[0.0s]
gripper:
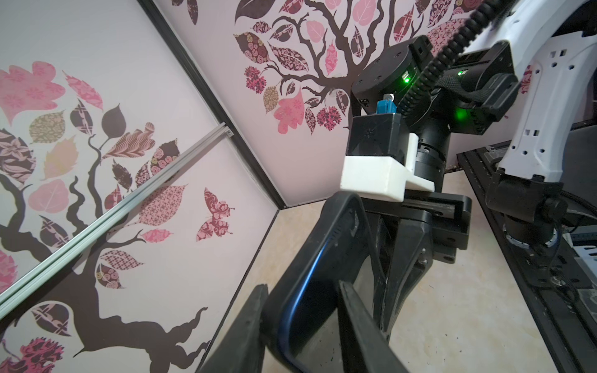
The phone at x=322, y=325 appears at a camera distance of 8.8 centimetres.
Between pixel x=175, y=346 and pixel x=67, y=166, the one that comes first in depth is pixel x=67, y=166.
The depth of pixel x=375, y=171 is 11.9 centimetres.
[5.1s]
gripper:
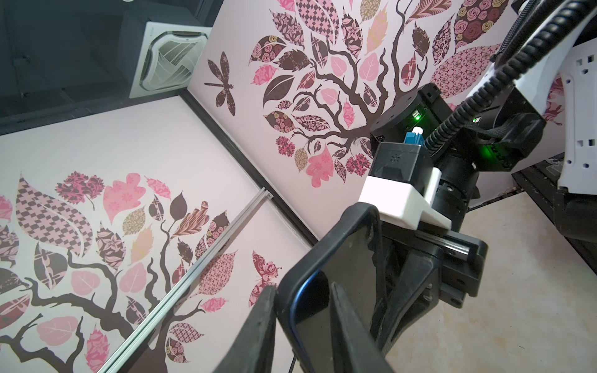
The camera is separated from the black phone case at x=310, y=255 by 9.3 centimetres.
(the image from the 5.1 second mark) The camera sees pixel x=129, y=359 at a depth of 47.2 centimetres.
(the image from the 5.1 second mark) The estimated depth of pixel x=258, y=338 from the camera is 6.2 centimetres.
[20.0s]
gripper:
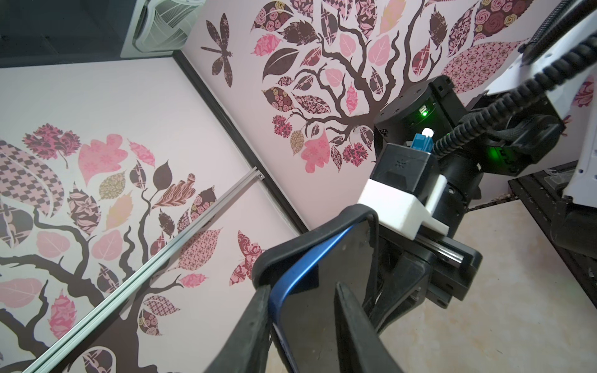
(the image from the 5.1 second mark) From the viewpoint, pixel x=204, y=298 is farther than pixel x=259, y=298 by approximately 54.5 centimetres.
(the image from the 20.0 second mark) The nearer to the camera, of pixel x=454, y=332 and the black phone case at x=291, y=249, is the black phone case at x=291, y=249.
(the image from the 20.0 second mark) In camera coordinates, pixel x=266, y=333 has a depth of 7.4 centimetres.
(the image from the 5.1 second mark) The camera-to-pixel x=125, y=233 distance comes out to 56.2 centimetres.
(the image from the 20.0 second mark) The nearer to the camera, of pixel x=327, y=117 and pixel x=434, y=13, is pixel x=434, y=13.
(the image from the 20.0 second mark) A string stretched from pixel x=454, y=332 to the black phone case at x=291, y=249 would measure 48.6 centimetres.
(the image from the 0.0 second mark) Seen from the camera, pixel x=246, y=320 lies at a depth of 6.9 centimetres.
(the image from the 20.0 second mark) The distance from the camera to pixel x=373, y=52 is 57.1 centimetres.
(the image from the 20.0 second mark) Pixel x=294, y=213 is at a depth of 97.8 centimetres.
